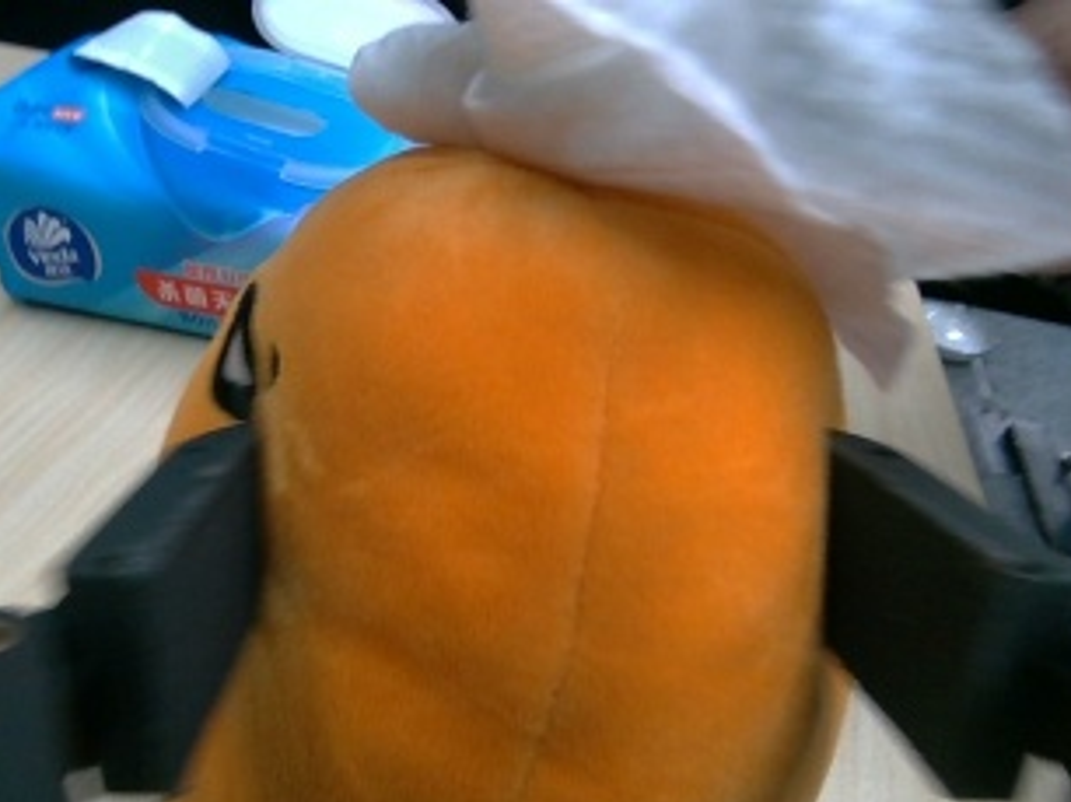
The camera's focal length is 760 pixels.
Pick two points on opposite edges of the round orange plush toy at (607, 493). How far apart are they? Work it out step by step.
True size: about 6.3 cm
Endpoints: (264, 493), (824, 493)
Size in the image = 824 - 264 = 560 px
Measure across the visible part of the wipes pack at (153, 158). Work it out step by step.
True size: about 13.4 cm
Endpoints: (12, 296), (266, 50)
Size in the image = sqrt((266 - 12)^2 + (296 - 50)^2) = 354 px
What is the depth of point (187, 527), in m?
0.069
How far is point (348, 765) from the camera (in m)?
0.078
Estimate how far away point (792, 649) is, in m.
0.082
